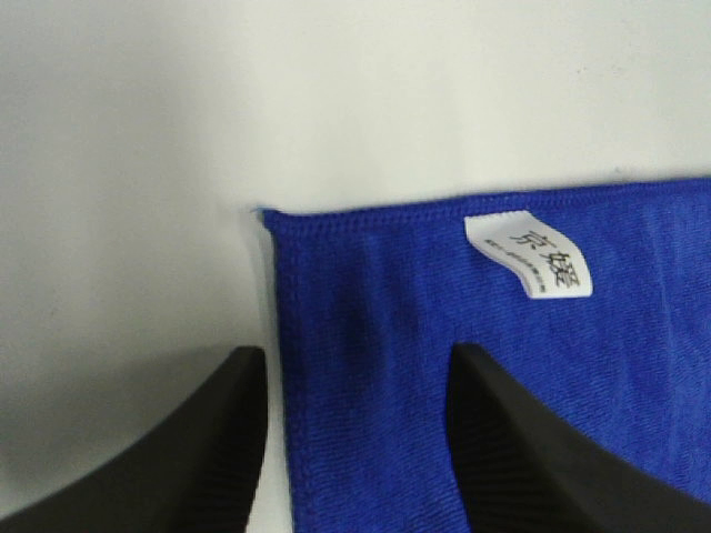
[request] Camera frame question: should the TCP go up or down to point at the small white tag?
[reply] up
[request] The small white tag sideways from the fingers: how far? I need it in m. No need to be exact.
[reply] 0.05 right
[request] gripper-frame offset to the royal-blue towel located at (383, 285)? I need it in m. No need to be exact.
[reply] 0.01 right / 0.01 up / 0.03 forward
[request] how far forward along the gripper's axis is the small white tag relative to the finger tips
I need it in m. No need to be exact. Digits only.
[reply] 0.03
